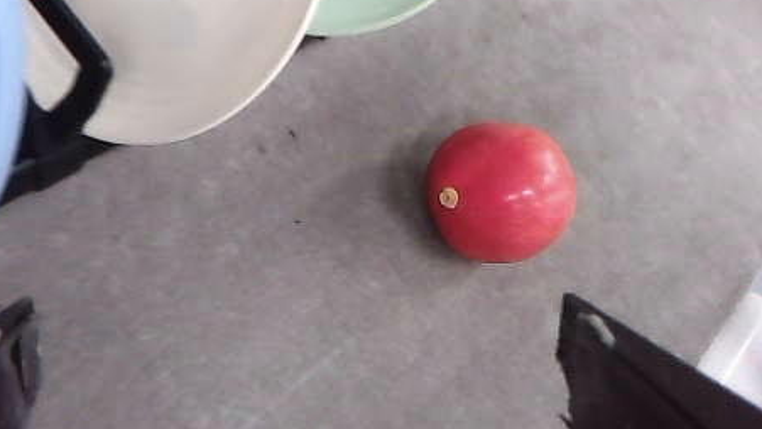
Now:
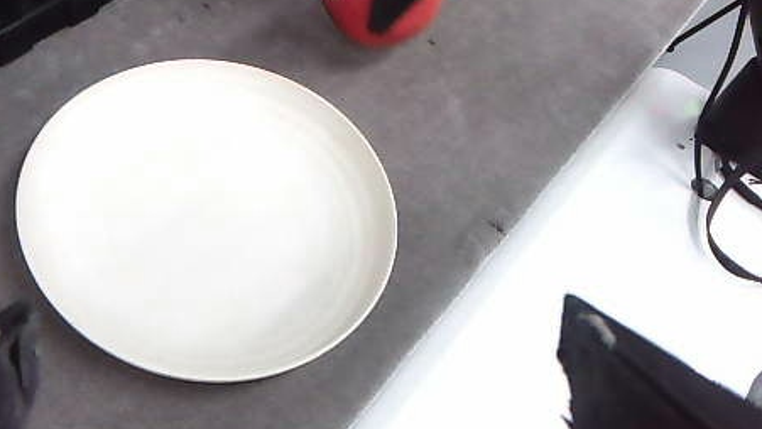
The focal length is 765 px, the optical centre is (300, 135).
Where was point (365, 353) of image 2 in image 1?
out of view
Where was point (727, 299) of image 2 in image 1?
out of view
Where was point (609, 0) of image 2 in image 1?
[715, 197]
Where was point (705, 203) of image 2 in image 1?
out of view
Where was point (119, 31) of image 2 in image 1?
[187, 156]
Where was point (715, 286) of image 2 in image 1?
out of view
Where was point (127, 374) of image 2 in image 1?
out of view
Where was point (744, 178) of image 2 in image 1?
out of view
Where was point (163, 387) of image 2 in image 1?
out of view
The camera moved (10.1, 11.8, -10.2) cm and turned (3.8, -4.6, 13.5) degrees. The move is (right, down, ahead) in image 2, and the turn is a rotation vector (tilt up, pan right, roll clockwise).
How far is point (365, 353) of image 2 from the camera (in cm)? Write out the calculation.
Match in image 1: out of view, so can't triangulate
Depth by eye ≈ 40.2 cm
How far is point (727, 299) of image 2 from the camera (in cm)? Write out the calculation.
Match in image 1: out of view, so can't triangulate
Depth by eye ≈ 47.1 cm
